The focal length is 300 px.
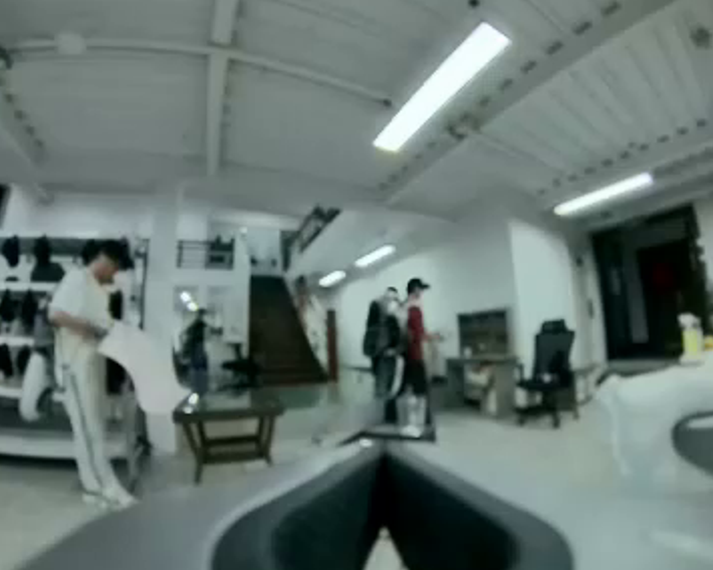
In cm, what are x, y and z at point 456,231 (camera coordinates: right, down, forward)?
(141.8, -76.4, 410.9)

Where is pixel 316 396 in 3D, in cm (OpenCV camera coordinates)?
(-50.1, 136.2, 355.2)

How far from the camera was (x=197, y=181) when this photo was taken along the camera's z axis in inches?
111.19

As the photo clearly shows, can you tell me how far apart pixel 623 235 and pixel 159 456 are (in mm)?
7228

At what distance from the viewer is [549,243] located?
146.09 inches

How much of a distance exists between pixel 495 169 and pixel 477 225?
0.847 metres

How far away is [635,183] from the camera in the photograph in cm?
261.6

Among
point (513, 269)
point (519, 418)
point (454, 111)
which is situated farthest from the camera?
point (513, 269)

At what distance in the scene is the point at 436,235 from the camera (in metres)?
4.473

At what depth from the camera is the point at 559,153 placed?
2768 millimetres

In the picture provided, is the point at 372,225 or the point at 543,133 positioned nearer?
the point at 543,133

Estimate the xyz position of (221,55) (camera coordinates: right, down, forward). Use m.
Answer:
(-0.825, -1.383, 1.507)

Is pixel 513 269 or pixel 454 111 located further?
pixel 513 269

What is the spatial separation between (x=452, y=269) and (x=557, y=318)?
5.192ft

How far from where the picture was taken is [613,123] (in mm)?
2148

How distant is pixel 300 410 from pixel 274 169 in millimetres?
2572

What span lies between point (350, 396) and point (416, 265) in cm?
234.8

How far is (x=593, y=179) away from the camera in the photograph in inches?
118.05

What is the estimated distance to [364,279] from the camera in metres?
6.142

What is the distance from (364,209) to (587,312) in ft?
13.025

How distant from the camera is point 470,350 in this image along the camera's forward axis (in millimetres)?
3668

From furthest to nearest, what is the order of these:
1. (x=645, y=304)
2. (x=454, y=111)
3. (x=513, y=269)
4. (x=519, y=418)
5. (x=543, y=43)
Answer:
(x=645, y=304)
(x=513, y=269)
(x=519, y=418)
(x=454, y=111)
(x=543, y=43)

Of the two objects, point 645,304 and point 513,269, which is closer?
point 513,269
